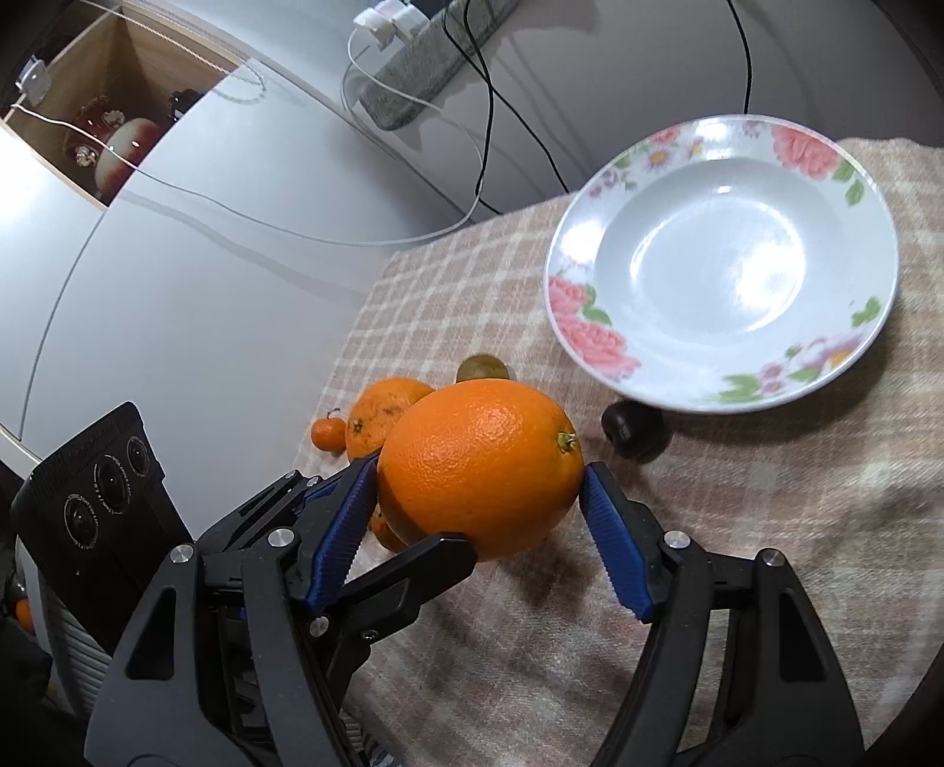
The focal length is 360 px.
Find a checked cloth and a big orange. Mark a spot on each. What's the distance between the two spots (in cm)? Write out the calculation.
Checked cloth: at (738, 531), depth ≈ 9.5 cm
Big orange: at (479, 469), depth ≈ 9.5 cm
Offset across the image ≈ 9.7 cm
Depth offset = 9.5 − 9.5 = 0.0 cm
Straight-line distance = √(offset across the image² + depth offset²) = √(9.7² + 0.0²) = 9.7 cm
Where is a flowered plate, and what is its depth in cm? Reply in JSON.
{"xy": [590, 331], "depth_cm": 15.4}
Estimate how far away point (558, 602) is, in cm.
12.7
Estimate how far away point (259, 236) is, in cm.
37.5
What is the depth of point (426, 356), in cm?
29.5
